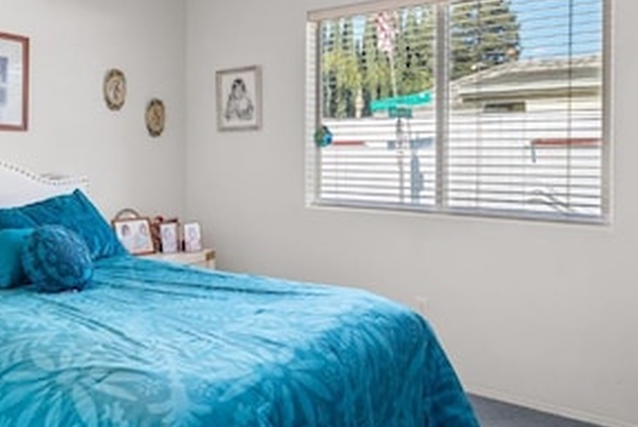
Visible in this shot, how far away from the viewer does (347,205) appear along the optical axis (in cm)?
412

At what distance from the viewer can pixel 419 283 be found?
12.8 ft

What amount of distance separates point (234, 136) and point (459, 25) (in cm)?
154

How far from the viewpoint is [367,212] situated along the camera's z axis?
13.2 feet

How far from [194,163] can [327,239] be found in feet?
3.69

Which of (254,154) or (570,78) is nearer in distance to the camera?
(570,78)

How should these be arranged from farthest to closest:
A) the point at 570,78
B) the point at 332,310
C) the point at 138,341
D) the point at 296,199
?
the point at 296,199 > the point at 570,78 > the point at 332,310 > the point at 138,341

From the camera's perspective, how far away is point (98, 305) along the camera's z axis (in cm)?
232

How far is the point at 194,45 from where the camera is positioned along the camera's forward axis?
4.49m

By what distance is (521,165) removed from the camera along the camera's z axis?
12.1 feet

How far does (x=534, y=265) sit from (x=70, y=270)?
2.29m

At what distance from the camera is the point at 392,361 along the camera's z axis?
89.7 inches

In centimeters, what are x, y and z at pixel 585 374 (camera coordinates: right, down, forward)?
(119, 73, 355)

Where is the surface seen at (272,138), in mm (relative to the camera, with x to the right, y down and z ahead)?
(-314, -483, 4263)

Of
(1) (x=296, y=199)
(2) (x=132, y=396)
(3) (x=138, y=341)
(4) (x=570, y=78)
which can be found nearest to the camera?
(2) (x=132, y=396)

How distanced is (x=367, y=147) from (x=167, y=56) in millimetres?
1515

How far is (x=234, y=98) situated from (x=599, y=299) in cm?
231

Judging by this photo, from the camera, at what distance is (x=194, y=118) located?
4.54 m

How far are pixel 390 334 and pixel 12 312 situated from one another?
49.8 inches

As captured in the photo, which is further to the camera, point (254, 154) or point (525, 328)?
point (254, 154)

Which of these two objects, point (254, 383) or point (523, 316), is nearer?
point (254, 383)

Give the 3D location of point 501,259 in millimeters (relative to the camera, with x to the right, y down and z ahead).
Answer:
(877, 213, 3692)

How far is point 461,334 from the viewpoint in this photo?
3.82 metres
